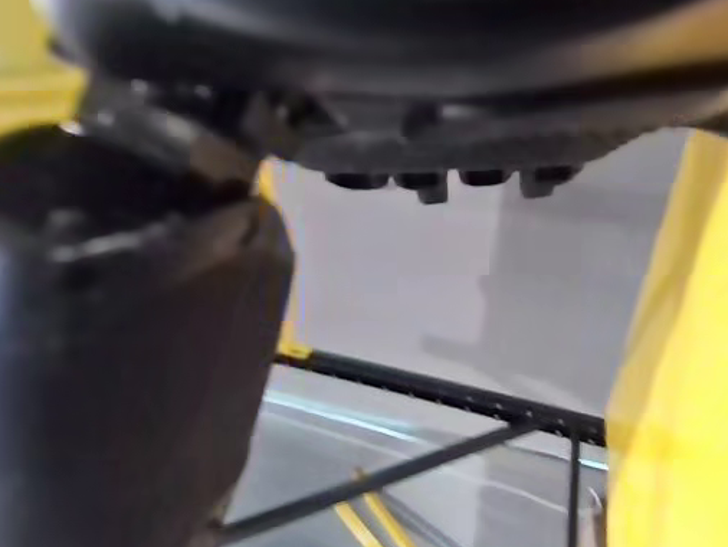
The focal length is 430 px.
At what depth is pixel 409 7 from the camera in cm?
4.5

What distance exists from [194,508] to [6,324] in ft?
0.124

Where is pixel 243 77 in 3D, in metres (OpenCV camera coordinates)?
(-0.014, -0.024, 0.053)

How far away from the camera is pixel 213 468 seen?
67 millimetres

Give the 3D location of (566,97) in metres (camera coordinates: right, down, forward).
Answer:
(0.026, -0.023, 0.053)

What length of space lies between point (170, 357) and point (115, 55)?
36 mm

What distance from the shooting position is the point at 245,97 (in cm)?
5.6

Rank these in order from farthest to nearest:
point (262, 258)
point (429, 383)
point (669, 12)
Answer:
point (429, 383) > point (262, 258) > point (669, 12)

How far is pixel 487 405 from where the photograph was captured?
82.9 cm

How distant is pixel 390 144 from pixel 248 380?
0.140 ft

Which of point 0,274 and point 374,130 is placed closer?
point 0,274

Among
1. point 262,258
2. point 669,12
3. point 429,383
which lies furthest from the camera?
point 429,383

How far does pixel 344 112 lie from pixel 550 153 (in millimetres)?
35

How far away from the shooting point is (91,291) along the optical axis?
46 millimetres

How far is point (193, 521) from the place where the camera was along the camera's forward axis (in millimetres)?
67

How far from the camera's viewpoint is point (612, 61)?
0.155 ft

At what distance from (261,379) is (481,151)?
0.166 feet

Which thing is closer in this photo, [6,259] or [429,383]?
[6,259]

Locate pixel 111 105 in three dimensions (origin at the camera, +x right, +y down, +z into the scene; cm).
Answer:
(-3.0, -2.0, 5.4)

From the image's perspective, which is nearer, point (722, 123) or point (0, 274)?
point (0, 274)

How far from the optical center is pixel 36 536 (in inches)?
2.04

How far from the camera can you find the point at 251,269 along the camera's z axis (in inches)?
2.40
